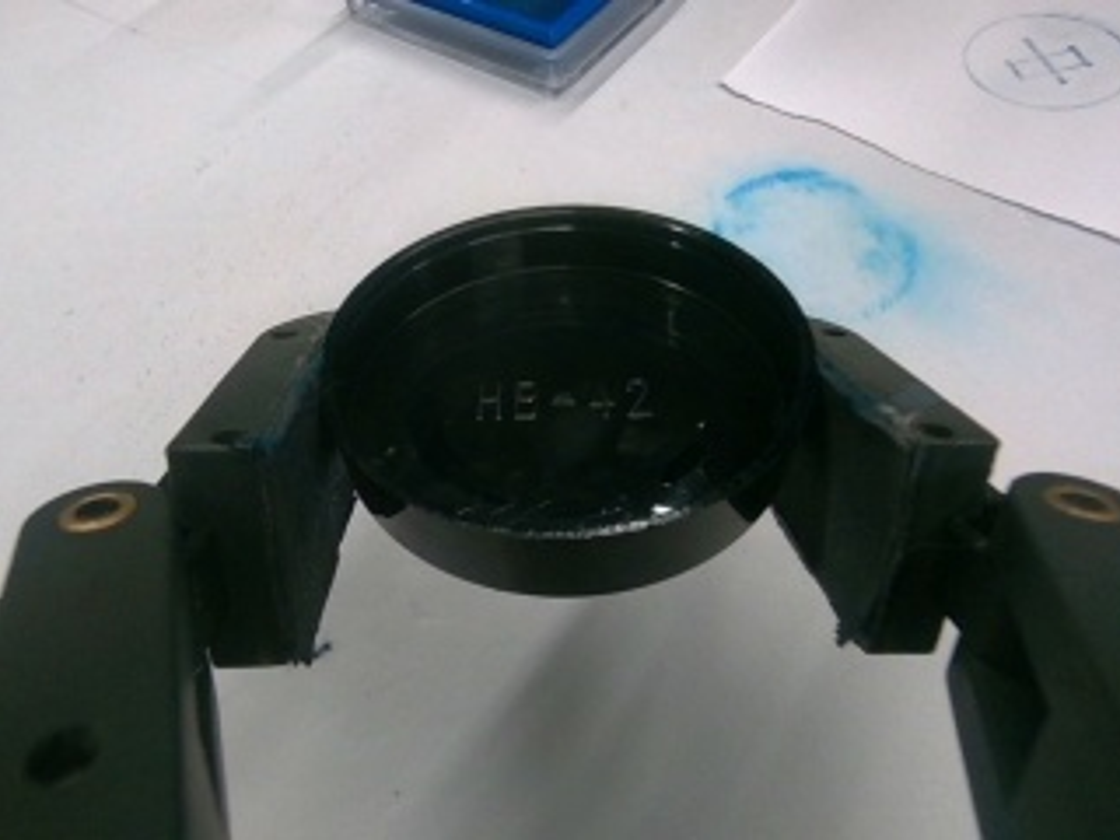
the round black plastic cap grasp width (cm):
5.5
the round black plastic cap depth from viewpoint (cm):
10.3
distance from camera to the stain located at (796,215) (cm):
18.0
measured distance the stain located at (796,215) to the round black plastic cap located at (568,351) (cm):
10.6
